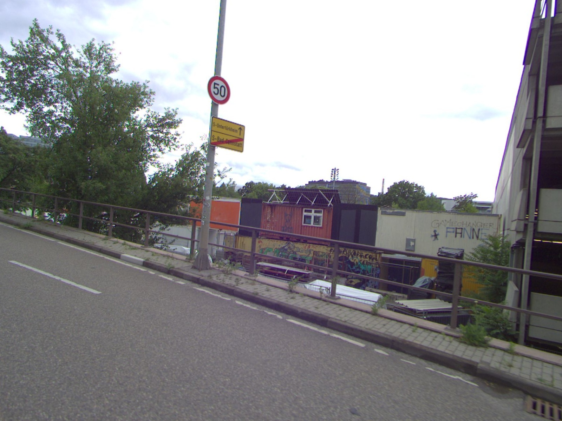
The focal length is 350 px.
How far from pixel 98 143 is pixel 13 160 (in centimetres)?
1752

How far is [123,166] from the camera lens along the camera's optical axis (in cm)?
1261

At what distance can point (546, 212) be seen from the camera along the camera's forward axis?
9718 mm

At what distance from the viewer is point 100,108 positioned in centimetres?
1430

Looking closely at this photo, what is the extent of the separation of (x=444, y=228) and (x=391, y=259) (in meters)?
4.90

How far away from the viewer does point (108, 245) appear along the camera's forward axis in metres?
9.85

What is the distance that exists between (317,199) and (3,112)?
19.3m

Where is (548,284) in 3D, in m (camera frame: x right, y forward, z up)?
(14.83, 19.08, -3.98)

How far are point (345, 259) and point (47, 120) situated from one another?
18623 millimetres

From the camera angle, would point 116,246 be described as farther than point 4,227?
No

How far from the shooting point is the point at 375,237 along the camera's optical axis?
2293 cm

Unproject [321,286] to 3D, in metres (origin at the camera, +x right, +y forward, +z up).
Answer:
(1.67, 14.04, -3.00)

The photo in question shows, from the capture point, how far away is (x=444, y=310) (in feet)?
43.1

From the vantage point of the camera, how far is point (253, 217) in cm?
2800

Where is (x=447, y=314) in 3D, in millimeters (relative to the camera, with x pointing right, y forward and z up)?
(6130, 12663, -3703)

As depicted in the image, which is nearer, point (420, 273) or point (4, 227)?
point (4, 227)

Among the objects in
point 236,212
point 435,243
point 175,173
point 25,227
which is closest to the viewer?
point 25,227

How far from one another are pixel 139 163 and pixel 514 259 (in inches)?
598

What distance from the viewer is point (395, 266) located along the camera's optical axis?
21046 millimetres

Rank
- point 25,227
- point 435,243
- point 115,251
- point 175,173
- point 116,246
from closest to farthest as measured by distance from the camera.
point 115,251 < point 116,246 < point 25,227 < point 175,173 < point 435,243

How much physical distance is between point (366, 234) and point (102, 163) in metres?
16.6

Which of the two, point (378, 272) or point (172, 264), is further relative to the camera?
point (378, 272)

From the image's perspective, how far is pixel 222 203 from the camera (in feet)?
97.6
